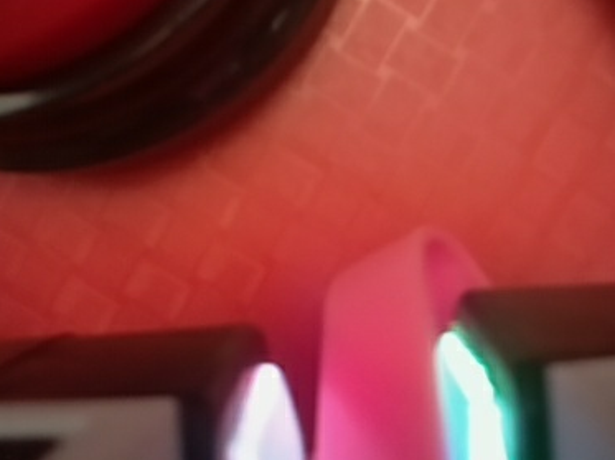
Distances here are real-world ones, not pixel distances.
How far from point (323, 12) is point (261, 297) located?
0.04 meters

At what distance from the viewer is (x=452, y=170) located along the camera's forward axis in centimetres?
7.9

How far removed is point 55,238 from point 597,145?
8.3 centimetres

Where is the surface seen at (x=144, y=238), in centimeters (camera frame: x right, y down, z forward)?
(-2.4, 0.1, 8.4)

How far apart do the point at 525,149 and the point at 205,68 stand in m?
0.05

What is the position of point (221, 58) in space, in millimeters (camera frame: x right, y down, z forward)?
(-11, -21, 66)

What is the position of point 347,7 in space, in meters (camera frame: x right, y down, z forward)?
(0.006, -0.033, 0.077)

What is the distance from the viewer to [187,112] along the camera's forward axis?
7.1 centimetres

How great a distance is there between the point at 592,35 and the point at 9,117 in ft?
0.26

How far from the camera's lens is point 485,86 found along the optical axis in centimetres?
7.7

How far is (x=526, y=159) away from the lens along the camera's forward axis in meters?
0.08

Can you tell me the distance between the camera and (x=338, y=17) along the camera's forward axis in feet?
0.25

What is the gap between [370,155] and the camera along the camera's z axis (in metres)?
0.08

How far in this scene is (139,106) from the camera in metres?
0.07

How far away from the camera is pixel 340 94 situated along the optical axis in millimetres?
79

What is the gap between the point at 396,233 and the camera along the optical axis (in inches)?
3.20
